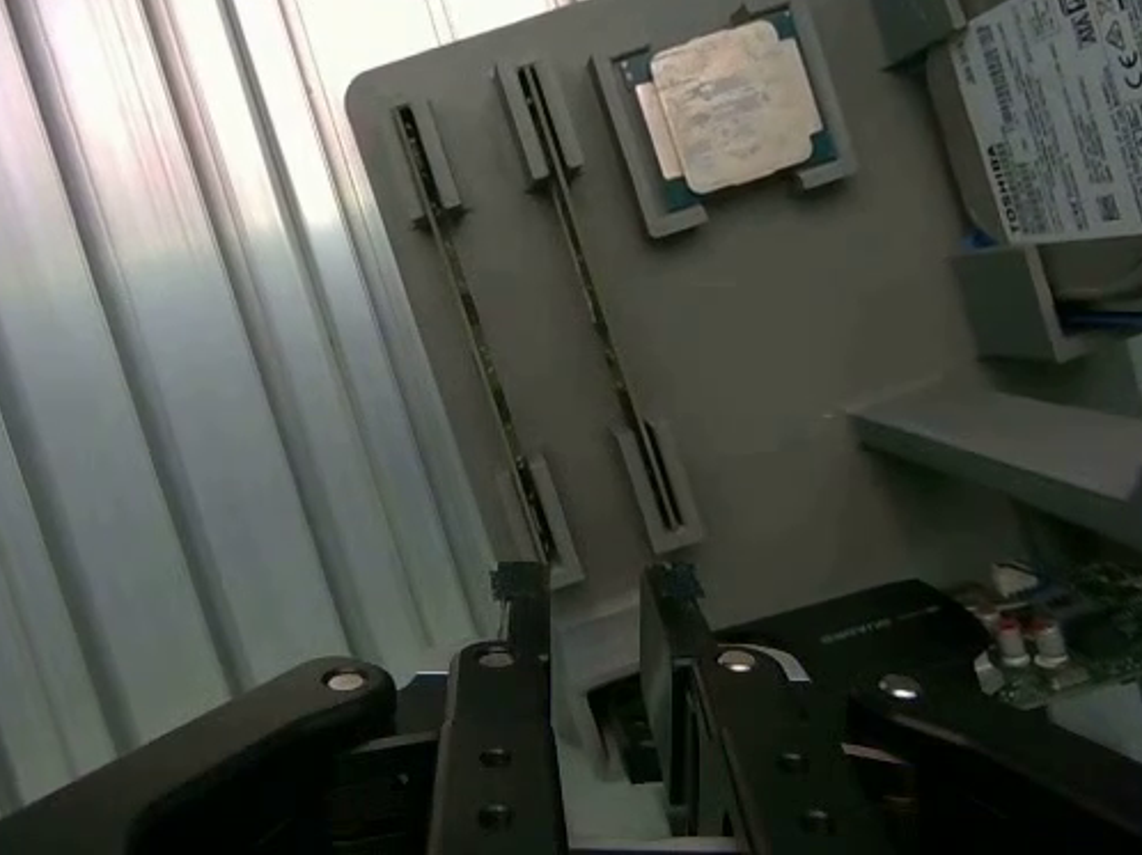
If the picture were mirrored top-to-bottom, would the square processor then sit nearer the top edge than the ram?
no
Rotate this image 180 degrees: would the ram then appear higher than the hard drive?
yes
After a horizontal mirror of the image, is the ram found to the left or right of the hard drive?
right
Sweeping the square processor away from the hard drive means moving it which way in the image, left or right?
left
